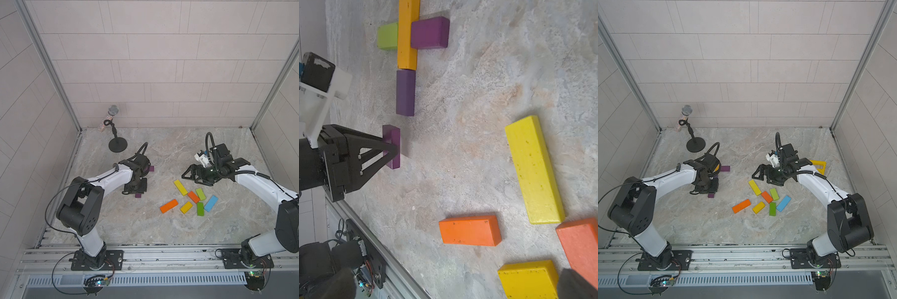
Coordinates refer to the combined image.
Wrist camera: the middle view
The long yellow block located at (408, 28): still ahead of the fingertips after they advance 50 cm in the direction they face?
No.
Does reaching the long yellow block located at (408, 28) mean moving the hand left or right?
Left.
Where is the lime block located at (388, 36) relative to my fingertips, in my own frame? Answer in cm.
11.0 cm left; 10.1 cm up; 30.7 cm forward.
